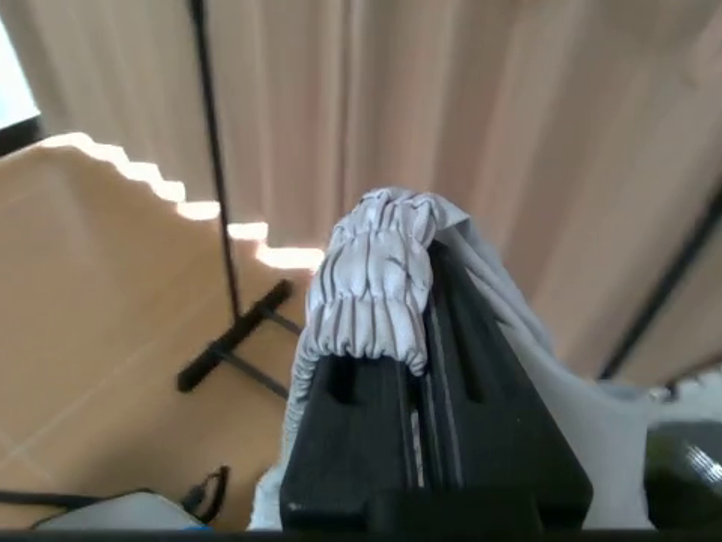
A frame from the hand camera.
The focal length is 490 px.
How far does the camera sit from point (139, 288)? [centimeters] ~133.0cm
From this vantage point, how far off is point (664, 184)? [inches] ~32.6in
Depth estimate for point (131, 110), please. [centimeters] ~133.8cm
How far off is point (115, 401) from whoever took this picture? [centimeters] ~109.5cm
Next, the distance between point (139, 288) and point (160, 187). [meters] ~0.363m
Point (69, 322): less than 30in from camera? nope
